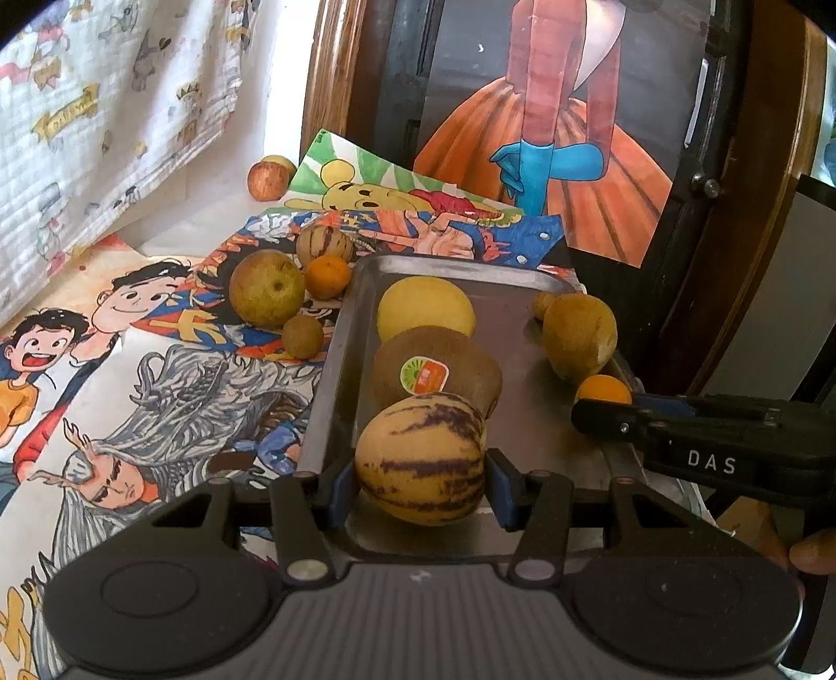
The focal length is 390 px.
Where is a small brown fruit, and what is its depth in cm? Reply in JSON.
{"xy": [303, 336], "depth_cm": 22.5}
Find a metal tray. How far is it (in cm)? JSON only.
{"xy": [339, 337], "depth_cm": 23.7}
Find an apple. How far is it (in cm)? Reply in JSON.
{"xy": [268, 179], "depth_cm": 46.9}
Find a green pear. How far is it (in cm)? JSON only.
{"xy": [266, 295], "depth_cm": 22.0}
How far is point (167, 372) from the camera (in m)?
0.196
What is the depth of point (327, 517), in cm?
9.7
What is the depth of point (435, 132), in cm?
71.5
